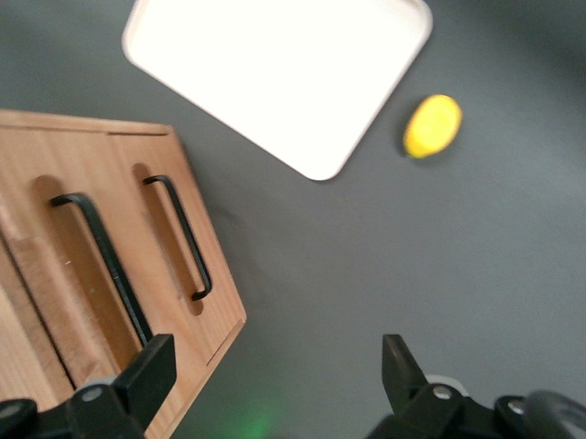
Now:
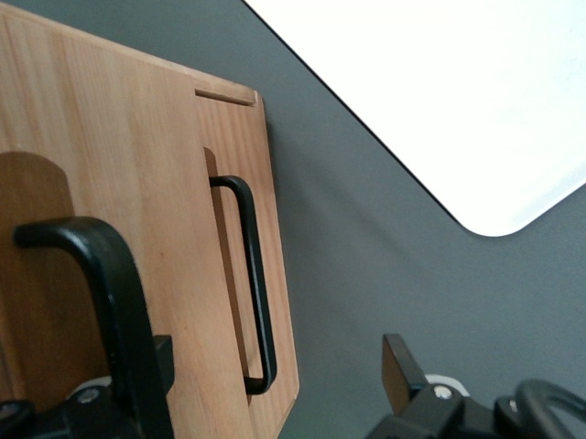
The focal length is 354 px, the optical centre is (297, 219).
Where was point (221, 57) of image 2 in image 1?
[142, 107]
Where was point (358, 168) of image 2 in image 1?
[242, 158]
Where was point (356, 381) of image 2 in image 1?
[279, 297]
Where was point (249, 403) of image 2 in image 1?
[202, 308]
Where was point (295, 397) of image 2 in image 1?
[243, 321]
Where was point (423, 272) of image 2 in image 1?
[297, 212]
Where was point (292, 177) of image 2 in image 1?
[205, 174]
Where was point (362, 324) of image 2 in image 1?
[271, 257]
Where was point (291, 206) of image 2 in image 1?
[209, 192]
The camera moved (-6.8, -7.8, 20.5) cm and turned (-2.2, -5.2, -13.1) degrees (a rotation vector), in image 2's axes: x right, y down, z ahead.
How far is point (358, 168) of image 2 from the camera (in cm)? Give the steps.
Same point in image 1: (242, 158)
Lens distortion: small
Corrected for the turn = (242, 158) rotated by (2.2, 5.2, 13.1) degrees = (291, 137)
Disparity in x = 291 - 358 = -67 px
Pixels from centre = 291 - 297 = -6 px
Depth = (focal length × move right - pixels from centre × move ahead) / disparity = (354 × (-6.8) - (-6) × 20.5) / (-67) = (-2407.2 - (-123)) / (-67) = -2284.2 / (-67) = 34.1 cm
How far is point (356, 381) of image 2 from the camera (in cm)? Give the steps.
Same point in image 1: (279, 297)
Lens distortion: small
Corrected for the turn = (279, 297) rotated by (2.2, 5.2, 13.1) degrees = (295, 280)
Disparity in y = 280 - 381 = -101 px
Pixels from centre = 280 - 219 = 61 px
Depth = (focal length × move down - pixels from centre × move ahead) / disparity = (354 × (-7.8) - 61 × 20.5) / (-101) = (-2761.2 - 1250.5) / (-101) = -4011.7 / (-101) = 39.7 cm
